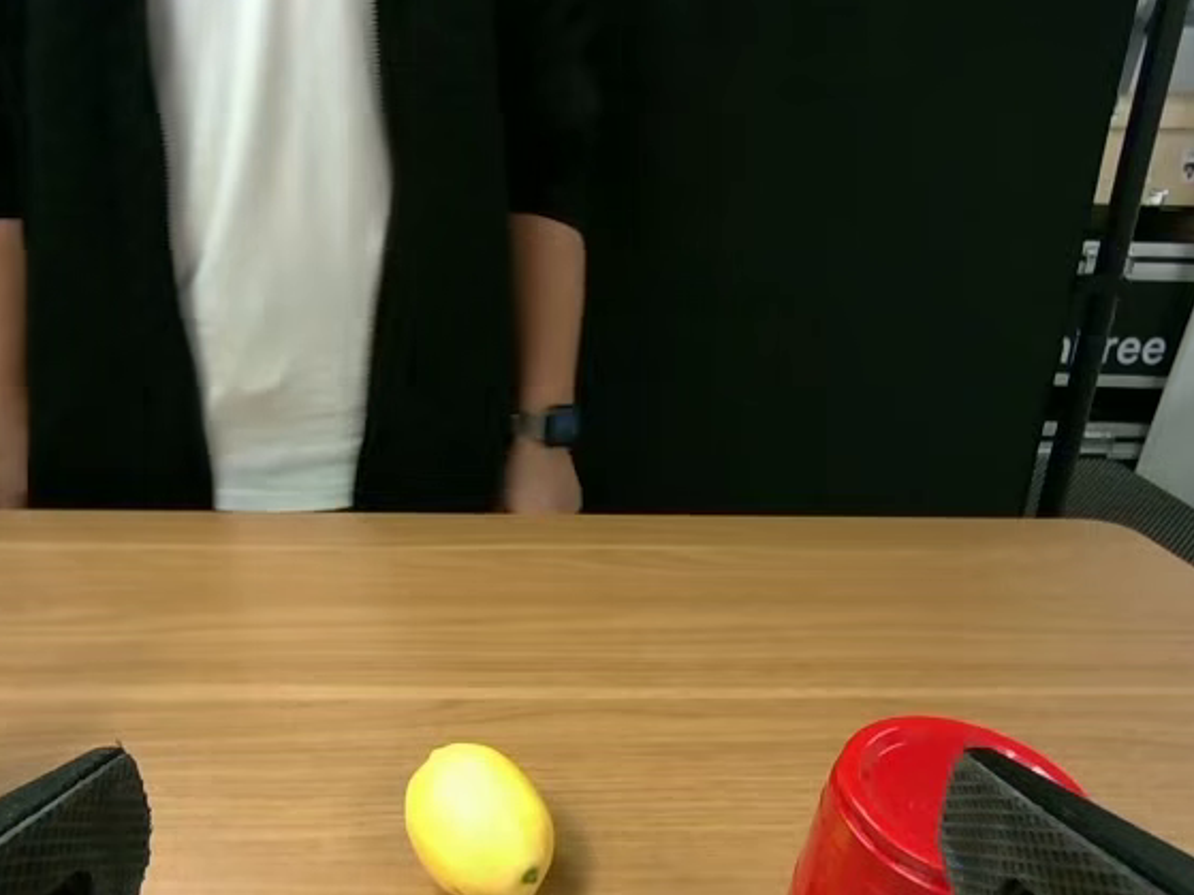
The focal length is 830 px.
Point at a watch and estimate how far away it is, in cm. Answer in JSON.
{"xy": [556, 426], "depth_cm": 68.2}
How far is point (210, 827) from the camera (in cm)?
34.2
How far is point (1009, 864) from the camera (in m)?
0.081
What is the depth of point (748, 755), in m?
0.389
